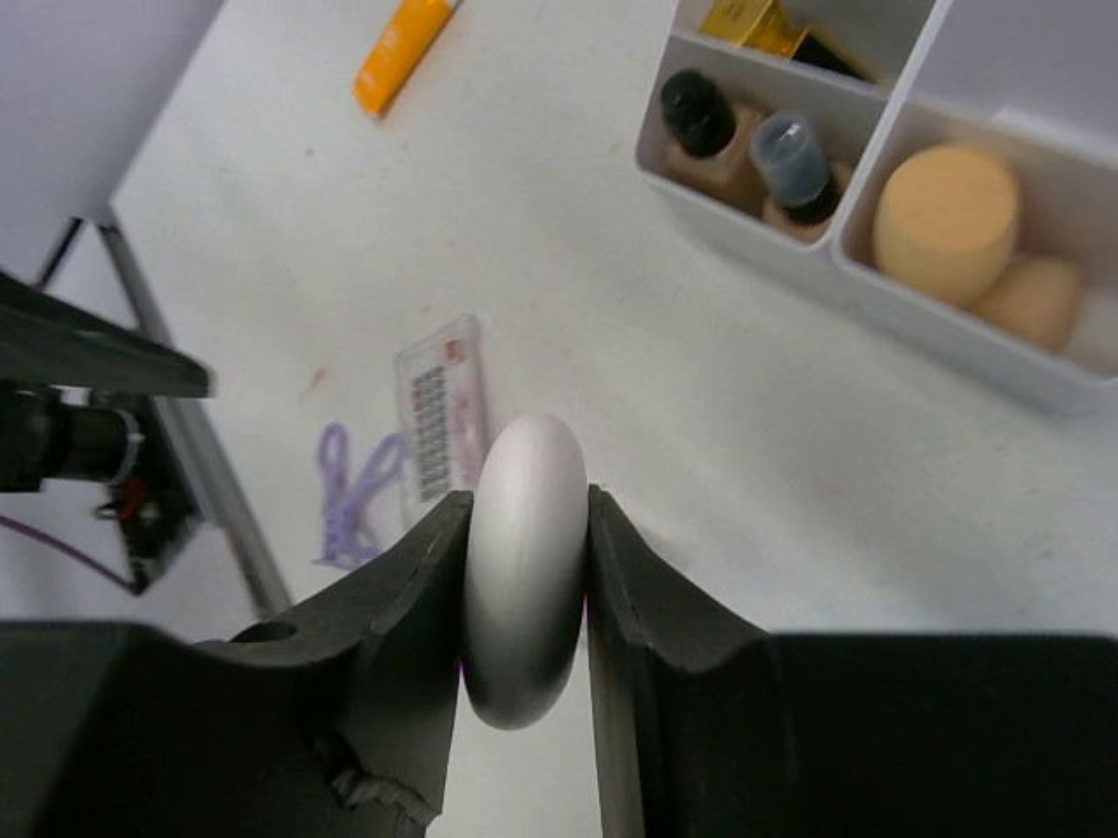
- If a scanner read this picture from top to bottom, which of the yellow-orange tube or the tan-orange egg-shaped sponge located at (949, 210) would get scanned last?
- The tan-orange egg-shaped sponge
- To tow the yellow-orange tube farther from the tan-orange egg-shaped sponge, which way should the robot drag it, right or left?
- Left
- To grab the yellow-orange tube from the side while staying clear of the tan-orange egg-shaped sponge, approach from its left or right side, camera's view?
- Left
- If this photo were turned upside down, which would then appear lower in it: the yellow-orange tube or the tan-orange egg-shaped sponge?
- The yellow-orange tube
